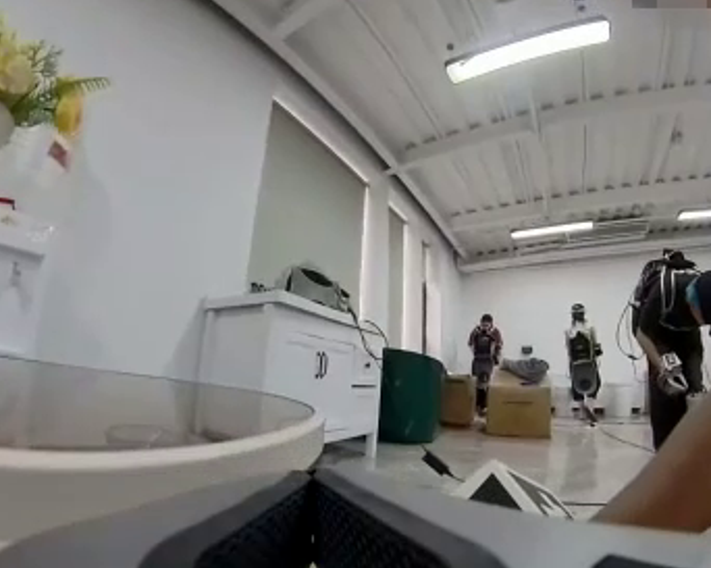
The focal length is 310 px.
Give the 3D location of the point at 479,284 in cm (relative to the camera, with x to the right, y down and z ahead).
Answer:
(228.4, -1.8, 571.8)

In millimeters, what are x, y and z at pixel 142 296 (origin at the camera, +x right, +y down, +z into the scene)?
(-936, 43, 1191)

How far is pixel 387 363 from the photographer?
7.052 ft

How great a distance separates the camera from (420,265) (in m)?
4.492

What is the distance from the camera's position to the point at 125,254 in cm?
114.9

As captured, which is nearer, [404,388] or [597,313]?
[404,388]

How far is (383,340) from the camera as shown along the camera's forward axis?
2.013 m

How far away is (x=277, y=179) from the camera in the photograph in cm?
219.8

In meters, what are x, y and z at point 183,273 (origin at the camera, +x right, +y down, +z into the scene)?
(-0.832, -0.062, 1.390)

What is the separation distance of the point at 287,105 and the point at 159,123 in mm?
1258

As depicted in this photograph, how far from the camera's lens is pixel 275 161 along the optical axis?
220.3cm

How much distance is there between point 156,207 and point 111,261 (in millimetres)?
357

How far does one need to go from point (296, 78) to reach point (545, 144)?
9.058 ft

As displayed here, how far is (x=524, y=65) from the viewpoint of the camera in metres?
2.195

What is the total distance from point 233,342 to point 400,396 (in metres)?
1.377

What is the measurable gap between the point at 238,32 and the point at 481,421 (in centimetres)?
426.0

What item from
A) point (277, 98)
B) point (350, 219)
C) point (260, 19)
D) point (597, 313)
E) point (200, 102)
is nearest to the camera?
point (200, 102)

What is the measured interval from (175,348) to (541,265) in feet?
18.700

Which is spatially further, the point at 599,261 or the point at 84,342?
the point at 599,261

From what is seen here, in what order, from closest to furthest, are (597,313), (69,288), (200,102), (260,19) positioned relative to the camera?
(69,288) → (200,102) → (260,19) → (597,313)

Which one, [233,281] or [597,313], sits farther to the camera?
[597,313]

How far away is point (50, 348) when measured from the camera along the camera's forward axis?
2.727ft

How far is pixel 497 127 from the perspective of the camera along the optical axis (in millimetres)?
2968
